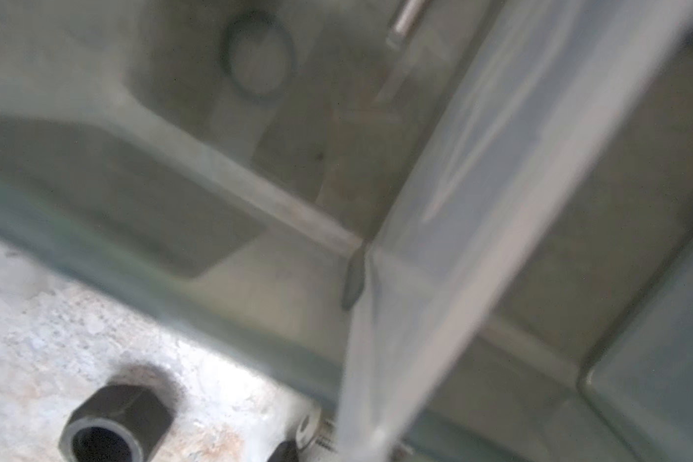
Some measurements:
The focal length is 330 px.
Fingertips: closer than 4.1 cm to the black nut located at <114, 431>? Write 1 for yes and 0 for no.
0
